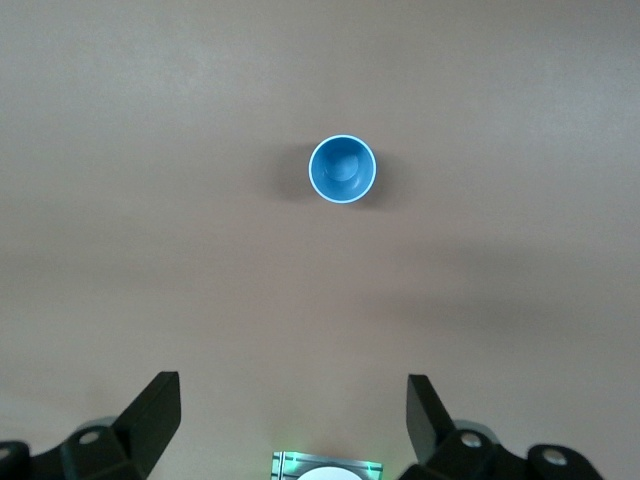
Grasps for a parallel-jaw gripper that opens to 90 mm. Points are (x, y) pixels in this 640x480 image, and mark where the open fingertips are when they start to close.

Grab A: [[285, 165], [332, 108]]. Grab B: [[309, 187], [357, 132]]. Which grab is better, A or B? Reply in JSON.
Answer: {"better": "B", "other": "misses"}

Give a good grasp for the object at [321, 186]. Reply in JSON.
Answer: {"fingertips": [[307, 177], [377, 159]]}

